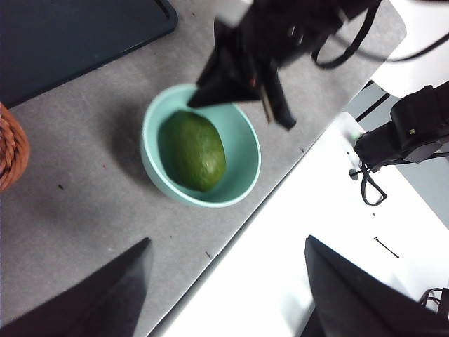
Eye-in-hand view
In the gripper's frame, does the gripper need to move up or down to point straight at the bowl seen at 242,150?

Down.

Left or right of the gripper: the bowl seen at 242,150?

Right.

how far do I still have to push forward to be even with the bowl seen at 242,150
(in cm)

23.3 cm.

